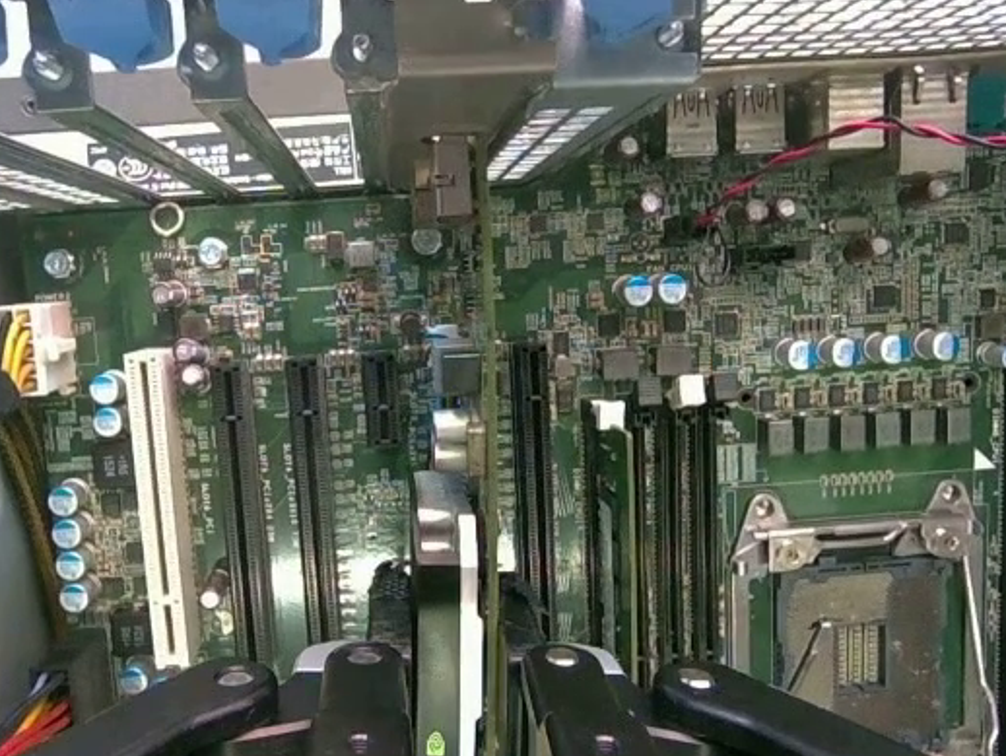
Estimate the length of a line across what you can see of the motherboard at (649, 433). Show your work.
Real span ~ 26.6 cm
Endpoints: (79, 385), (1000, 463)
Span in pixels = sqrt((1000 - 79)**2 + (463 - 385)**2) = 924 px
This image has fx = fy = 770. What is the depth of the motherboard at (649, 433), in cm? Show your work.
Distance = focal length * real span / span in pixels = 770 * 26.6 / 924 = 22.2 cm
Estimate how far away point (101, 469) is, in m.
0.212
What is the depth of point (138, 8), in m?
0.087
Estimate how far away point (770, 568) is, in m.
0.219
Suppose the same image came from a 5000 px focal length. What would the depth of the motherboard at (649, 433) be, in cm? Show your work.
Distance = focal length * real span / span in pixels = 5000 * 26.6 / 924 = 143.9 cm
